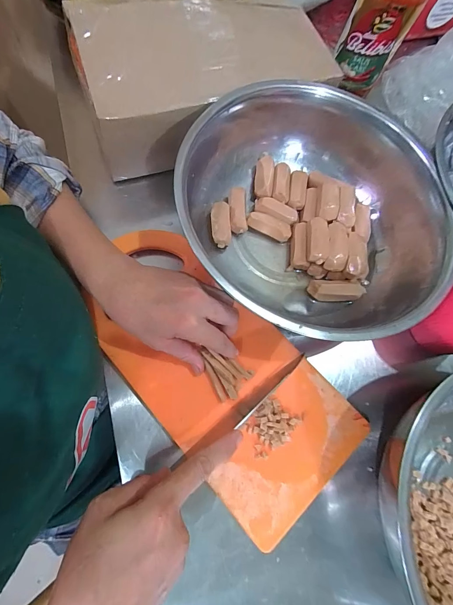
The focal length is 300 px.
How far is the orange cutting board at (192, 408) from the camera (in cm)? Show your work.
Edges: (115, 240), (338, 469)
Real size ~ 30.5 cm
Apparent size = sqrt((338 - 115)**2 + (469 - 240)**2) = 320 px
Depth = focal length * real size / apparent size = 300 * 30.5 / 320 = 28.6 cm
